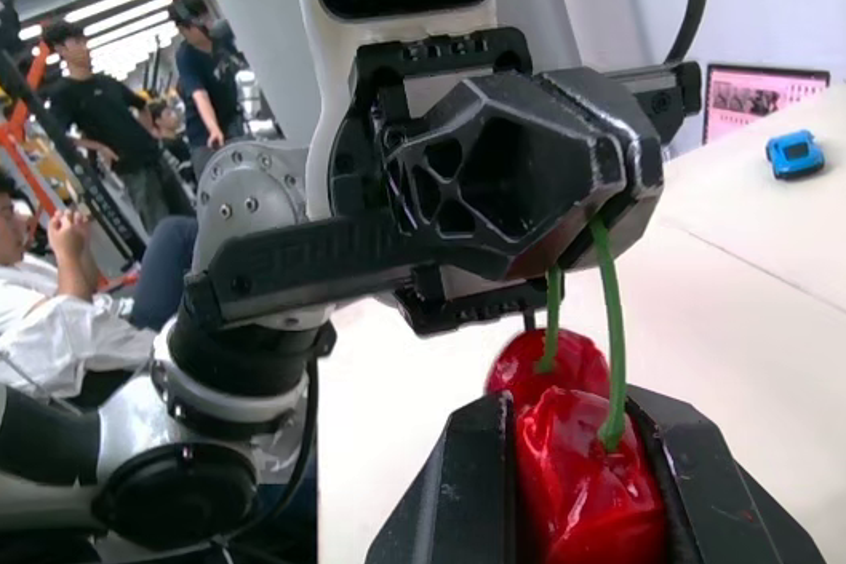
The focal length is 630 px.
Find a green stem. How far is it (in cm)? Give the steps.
Position in the image: (611, 432)
Endpoints: (605, 227), (615, 449)
Apparent size = √((615 − 605)² + (449 − 227)²) = 222 px
Actual size ≈ 2.6 cm
Distance = focal length × actual size / apparent size = 630 × 2.6 / 222 = 7.4 cm
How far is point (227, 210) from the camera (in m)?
0.221
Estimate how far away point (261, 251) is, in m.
0.120
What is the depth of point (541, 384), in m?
0.084
